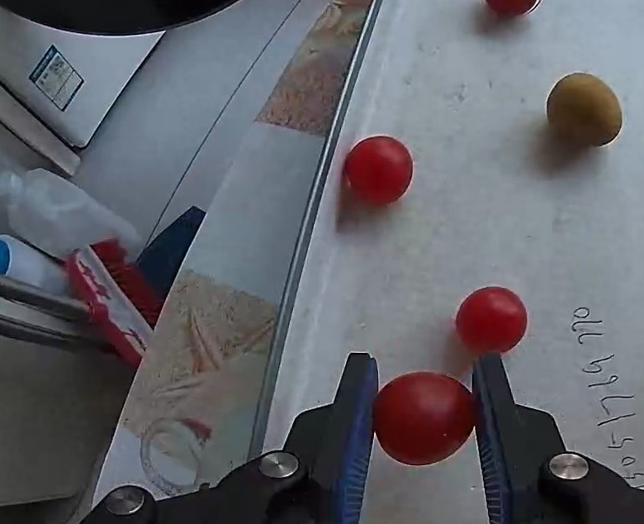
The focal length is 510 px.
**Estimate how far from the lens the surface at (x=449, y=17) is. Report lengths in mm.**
It's 187 mm away.

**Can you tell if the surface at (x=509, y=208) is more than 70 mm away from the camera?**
yes

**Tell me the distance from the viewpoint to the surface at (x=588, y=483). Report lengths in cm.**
6.8 cm or so.

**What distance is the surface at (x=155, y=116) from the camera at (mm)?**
Around 885 mm.

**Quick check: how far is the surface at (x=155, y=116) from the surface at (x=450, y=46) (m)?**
Just about 0.811 m.

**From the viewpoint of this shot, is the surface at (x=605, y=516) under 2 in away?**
no

